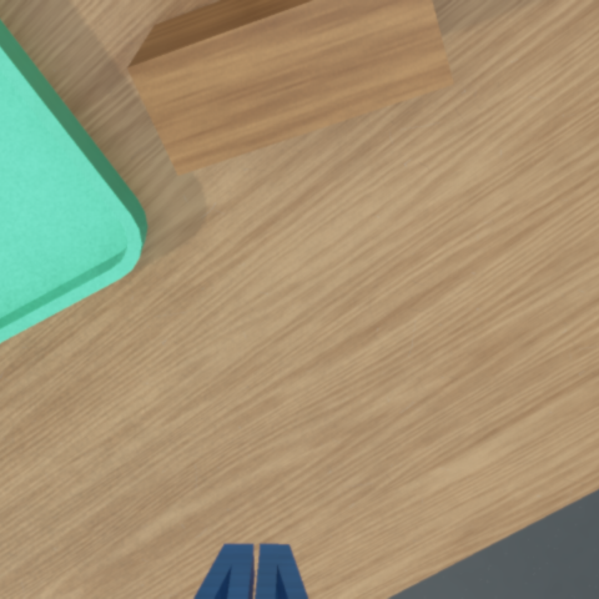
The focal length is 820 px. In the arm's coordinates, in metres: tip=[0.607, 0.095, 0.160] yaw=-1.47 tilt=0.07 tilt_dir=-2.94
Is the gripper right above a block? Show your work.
Block: at (281, 70)
Where the gripper would land: (293, 68)
Gap right in the picture ~ -0.005 m
Gap up in the picture ~ 0.000 m
Picture right, in the arm's axes = (cos(yaw), sin(yaw)) = (cos(-1.47), sin(-1.47)) = (0.101, -0.995)
Picture up, in the arm's axes = (-sin(yaw), cos(yaw)) = (0.995, 0.101)
Move = gap right * picture right + gap up * picture up = -0.005 * (0.101, -0.995) + 0.000 * (0.995, 0.101) = (-0.001, 0.005) m
Goal = tip + move = (0.607, 0.095) + (-0.001, 0.005) = (0.606, 0.100) m
Distance to move = sqrt((-0.001)**2 + 0.005**2) = 0.005 m
Lined up (within 0.02 m)? 0.005 < 0.02, so yes
